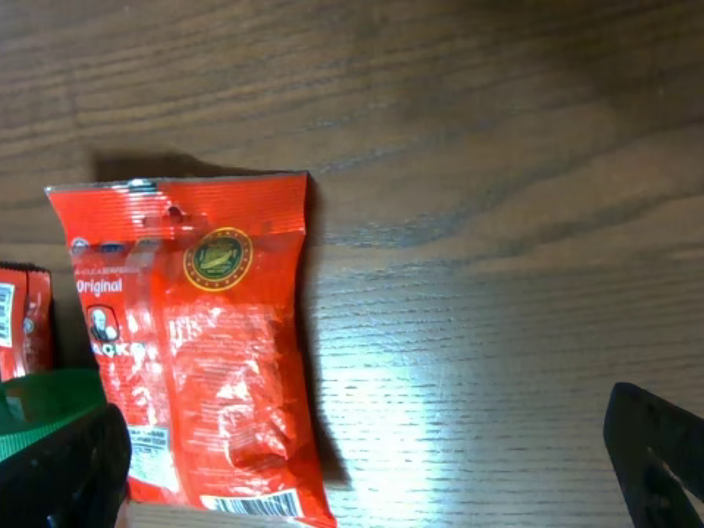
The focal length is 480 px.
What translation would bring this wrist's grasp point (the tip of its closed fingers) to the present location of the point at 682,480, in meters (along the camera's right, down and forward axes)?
(0.051, -0.001, -0.022)

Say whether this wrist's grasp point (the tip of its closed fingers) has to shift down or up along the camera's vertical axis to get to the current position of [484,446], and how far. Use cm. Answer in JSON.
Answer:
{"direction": "down", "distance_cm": 4.5}

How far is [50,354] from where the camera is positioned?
0.25 metres

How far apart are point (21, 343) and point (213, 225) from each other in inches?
5.32

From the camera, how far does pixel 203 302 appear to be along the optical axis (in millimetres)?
188

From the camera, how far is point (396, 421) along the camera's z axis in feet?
0.70

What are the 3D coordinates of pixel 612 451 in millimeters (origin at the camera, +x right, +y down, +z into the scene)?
(51, 37, 93)

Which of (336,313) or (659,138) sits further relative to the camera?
(336,313)

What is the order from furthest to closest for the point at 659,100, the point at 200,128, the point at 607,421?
the point at 200,128, the point at 659,100, the point at 607,421

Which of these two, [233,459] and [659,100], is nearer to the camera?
[659,100]

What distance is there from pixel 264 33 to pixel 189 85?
0.131ft

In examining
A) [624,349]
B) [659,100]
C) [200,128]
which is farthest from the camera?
[200,128]

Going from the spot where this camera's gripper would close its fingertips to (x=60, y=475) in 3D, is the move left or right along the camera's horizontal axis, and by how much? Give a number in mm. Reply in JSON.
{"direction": "left", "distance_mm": 47}

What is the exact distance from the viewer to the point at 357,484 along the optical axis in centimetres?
22.7

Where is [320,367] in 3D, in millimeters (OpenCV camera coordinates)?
(-14, 47, 218)

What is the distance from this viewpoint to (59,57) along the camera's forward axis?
0.706ft

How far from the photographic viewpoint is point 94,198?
20.3 cm

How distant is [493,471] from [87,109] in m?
0.25

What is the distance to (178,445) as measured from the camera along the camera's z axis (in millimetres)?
203

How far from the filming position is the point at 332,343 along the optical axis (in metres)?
0.21

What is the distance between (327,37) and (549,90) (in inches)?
3.41

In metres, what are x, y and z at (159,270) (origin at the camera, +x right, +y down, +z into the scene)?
(-0.078, 0.003, 0.193)

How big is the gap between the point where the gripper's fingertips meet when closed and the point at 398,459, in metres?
0.14

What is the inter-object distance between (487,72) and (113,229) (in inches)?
6.51

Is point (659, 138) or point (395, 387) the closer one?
point (659, 138)

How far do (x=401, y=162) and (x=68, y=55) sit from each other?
160 mm

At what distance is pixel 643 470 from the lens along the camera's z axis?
3.29 inches
